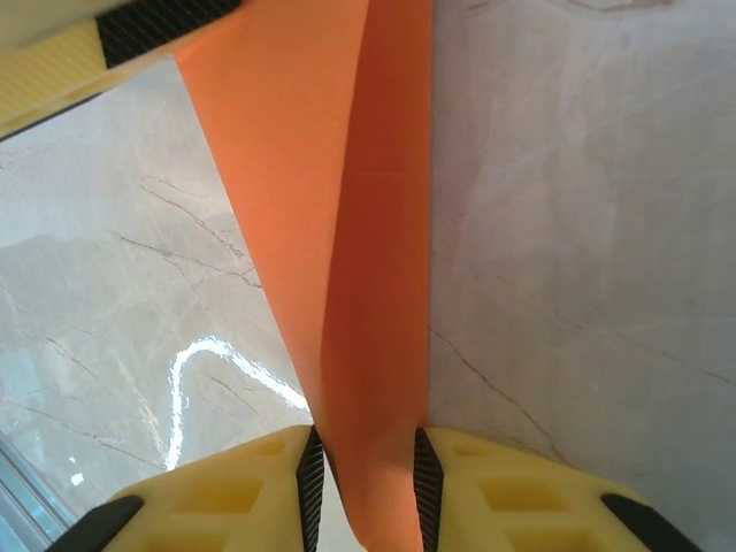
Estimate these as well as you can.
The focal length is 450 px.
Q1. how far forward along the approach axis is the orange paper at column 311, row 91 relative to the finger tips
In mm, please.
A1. 18 millimetres

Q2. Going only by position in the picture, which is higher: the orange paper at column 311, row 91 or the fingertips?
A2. the orange paper at column 311, row 91

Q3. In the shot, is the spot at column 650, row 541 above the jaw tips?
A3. no

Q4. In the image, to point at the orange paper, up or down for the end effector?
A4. up

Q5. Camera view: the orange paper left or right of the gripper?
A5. left

